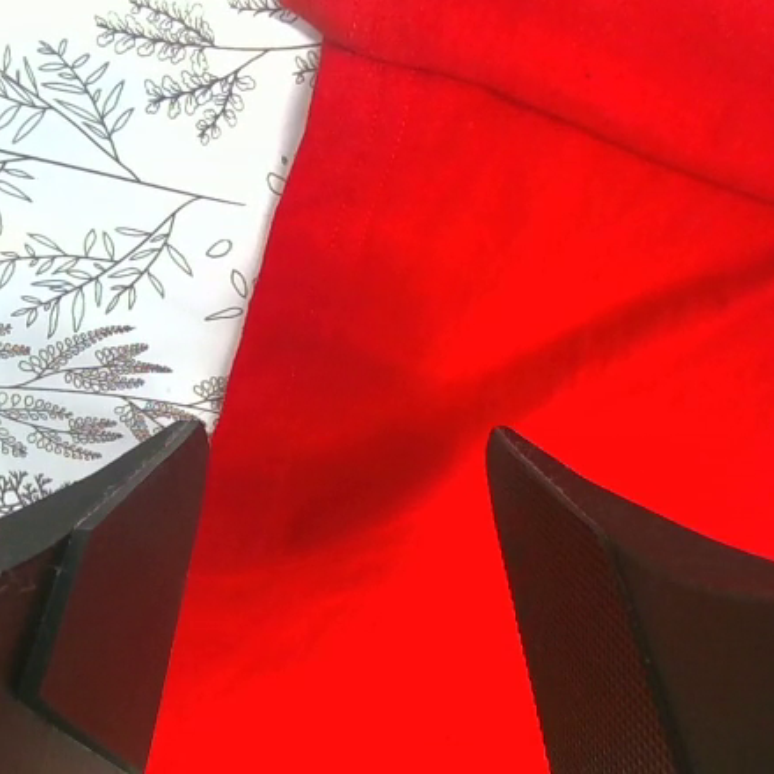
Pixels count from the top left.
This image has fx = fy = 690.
Should the camera pan left to bring the fern-printed table cover at pixel (50, 118) to the centre of the shot?
A. yes B. no
A
Which way should the camera turn, left or right, for the red cloth at pixel (593, 148) to leave the frame before whatever is at the centre of the current view does?
A. left B. right
A
